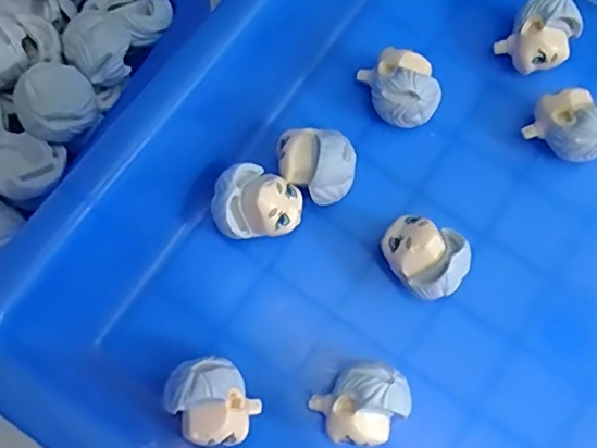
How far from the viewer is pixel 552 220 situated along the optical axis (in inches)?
8.74

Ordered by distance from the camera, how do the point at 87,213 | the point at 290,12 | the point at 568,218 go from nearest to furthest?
the point at 87,213, the point at 290,12, the point at 568,218

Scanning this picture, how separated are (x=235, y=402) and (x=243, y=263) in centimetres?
4.7

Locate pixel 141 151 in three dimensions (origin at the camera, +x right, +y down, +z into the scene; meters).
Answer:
(-0.041, -0.019, 0.168)

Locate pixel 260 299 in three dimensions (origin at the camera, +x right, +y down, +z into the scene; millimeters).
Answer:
(-13, 25, 213)

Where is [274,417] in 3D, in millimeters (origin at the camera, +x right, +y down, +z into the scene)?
(-8, 62, 203)

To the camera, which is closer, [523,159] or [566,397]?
[566,397]

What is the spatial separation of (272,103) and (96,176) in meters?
0.082

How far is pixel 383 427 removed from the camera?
0.618ft

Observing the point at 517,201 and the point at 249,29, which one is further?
the point at 517,201

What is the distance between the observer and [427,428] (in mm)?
204

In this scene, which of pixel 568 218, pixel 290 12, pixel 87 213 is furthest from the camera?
pixel 568 218

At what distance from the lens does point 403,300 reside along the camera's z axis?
0.704 feet

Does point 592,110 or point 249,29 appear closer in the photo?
point 249,29

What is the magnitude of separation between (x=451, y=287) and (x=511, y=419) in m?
0.048

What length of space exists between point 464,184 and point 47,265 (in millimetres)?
141

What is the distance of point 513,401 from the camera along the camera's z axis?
0.675 feet

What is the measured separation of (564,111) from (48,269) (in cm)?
16.9

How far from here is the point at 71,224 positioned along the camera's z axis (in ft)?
0.525

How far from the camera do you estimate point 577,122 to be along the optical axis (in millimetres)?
208

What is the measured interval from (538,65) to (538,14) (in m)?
0.018

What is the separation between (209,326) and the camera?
0.209 metres

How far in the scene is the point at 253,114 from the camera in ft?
0.720
